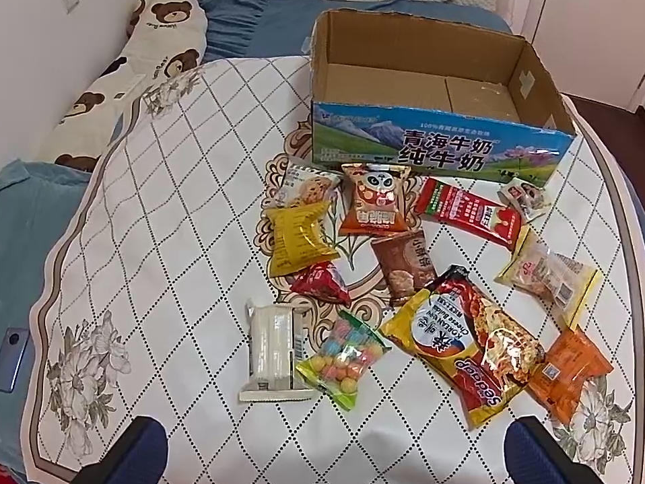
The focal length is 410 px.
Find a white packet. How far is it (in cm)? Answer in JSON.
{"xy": [274, 350], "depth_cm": 43.9}
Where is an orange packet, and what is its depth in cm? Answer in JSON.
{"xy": [570, 370], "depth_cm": 41.0}
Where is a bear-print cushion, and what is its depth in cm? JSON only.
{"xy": [129, 64], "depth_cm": 107.1}
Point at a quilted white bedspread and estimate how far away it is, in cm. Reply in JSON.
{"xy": [170, 219], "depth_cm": 49.9}
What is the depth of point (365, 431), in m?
0.427
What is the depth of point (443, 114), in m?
0.403
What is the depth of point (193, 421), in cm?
42.8
